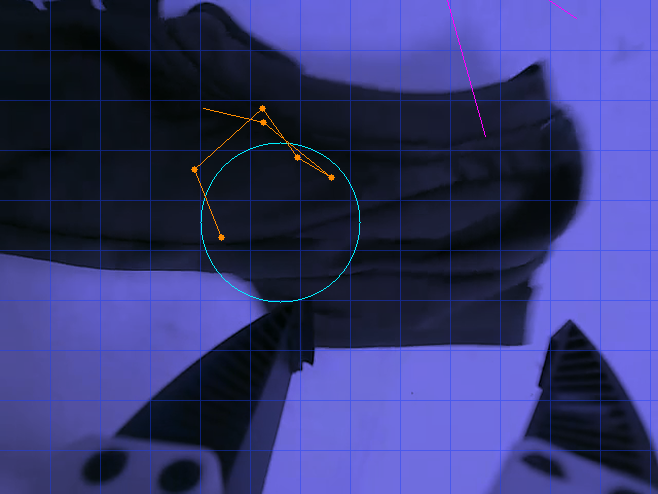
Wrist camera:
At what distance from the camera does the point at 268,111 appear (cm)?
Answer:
17.3 centimetres
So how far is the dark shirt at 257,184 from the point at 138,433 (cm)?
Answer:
11.1 centimetres
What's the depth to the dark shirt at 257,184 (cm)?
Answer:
17.6 centimetres
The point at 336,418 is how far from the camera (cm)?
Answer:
21.5 centimetres
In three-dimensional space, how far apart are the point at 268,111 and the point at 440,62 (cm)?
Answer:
6.8 centimetres
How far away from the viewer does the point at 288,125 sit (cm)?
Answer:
17.5 centimetres
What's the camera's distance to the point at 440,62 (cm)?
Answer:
17.7 centimetres
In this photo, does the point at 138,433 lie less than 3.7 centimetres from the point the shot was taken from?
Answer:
no
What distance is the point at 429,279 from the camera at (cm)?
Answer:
19.1 centimetres
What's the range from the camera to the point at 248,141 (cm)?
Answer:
17.6 centimetres
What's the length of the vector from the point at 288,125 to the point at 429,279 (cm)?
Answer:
8.4 centimetres
